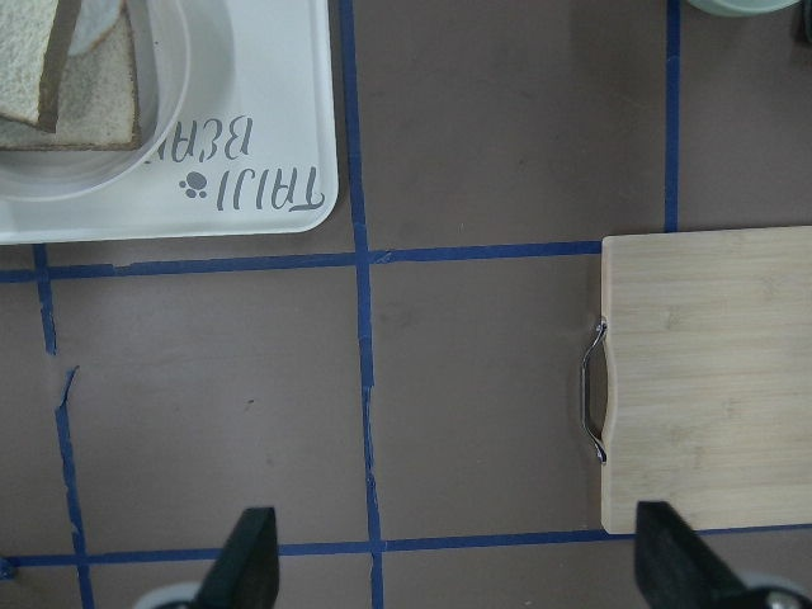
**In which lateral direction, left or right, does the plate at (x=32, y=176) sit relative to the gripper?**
Left.

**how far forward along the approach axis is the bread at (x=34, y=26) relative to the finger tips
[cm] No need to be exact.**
23 centimetres.

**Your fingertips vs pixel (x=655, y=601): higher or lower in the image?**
Higher.

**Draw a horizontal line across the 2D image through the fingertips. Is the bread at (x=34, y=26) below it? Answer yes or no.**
No.

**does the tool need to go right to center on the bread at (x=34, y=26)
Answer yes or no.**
No.

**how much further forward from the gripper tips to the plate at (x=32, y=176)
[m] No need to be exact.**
0.29 metres.

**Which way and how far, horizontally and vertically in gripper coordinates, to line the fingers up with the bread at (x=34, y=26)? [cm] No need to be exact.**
Left 25 centimetres / up 22 centimetres.

